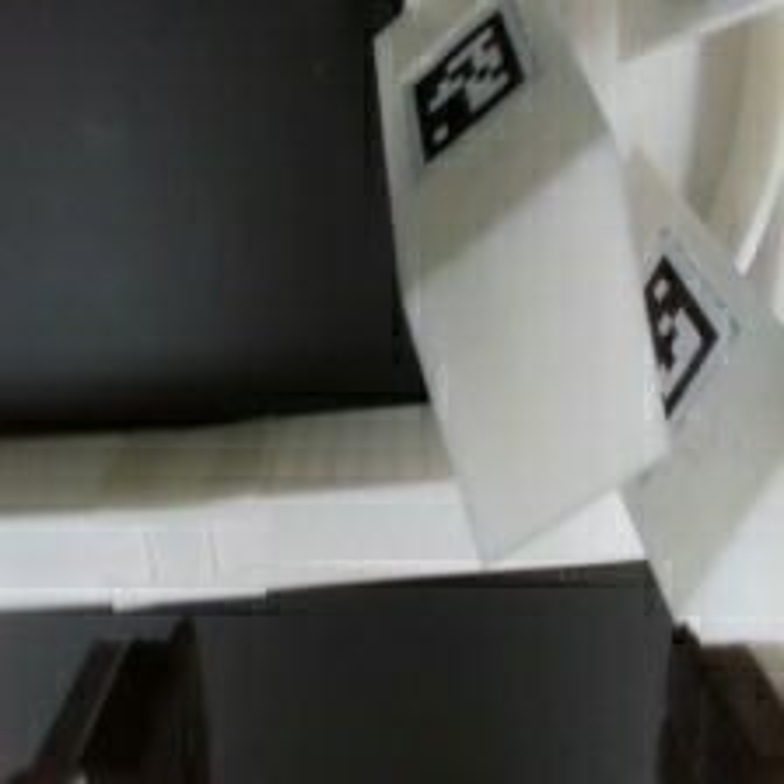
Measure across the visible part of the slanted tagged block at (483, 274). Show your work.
Physical size ≈ 3.6 cm
Opposite edges: (402, 291), (632, 245)
Size in the image = √((632 - 402)² + (291 - 245)²) = 235 px
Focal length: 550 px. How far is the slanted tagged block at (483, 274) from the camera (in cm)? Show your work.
Distance = focal length · physical size / size in the image = 550 · 3.6 / 235 = 8.4 cm
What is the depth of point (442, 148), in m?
0.104
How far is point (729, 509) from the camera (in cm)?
10.1
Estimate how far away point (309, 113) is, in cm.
17.3
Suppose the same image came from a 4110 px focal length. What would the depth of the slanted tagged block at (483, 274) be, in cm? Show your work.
Distance = focal length · physical size / size in the image = 4110 · 3.6 / 235 = 63.0 cm
